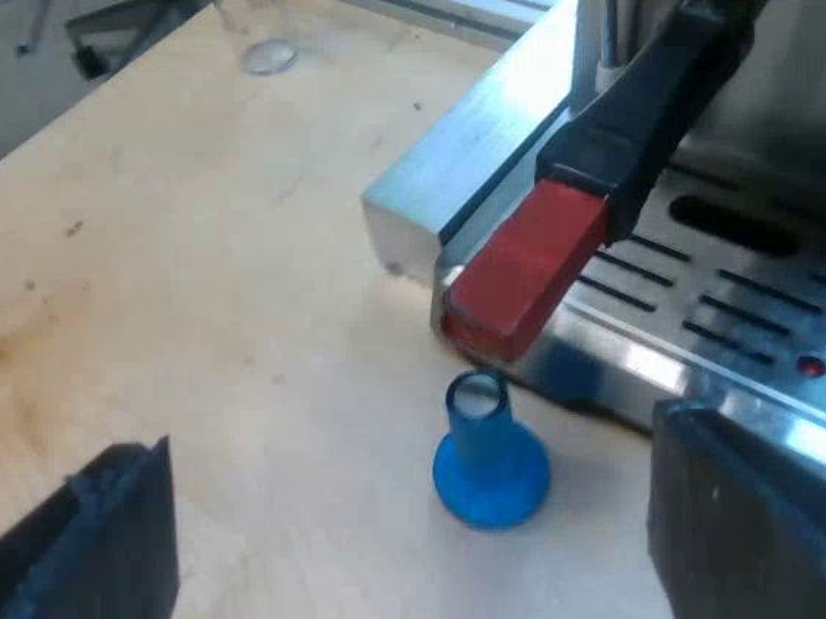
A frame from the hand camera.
The breadth of the blue tamper is about 4.7 cm.
